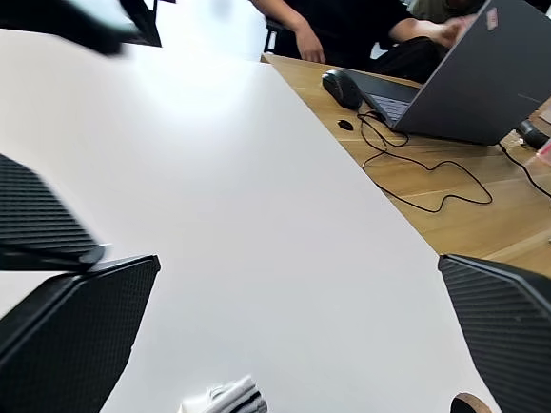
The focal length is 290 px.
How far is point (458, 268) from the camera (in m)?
0.085
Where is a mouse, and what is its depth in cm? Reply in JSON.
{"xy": [341, 88], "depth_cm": 53.0}
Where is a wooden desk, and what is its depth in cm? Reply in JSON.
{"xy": [495, 237], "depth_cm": 44.5}
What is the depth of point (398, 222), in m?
0.381
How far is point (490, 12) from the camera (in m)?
0.386
